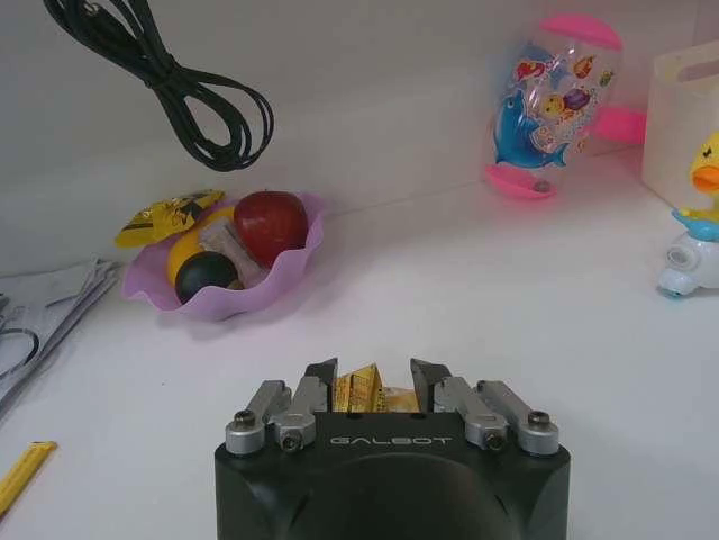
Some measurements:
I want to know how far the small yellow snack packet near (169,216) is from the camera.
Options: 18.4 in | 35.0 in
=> 18.4 in
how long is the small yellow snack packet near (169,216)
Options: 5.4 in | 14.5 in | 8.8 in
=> 5.4 in
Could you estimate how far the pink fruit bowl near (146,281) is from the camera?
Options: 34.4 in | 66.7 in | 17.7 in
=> 17.7 in
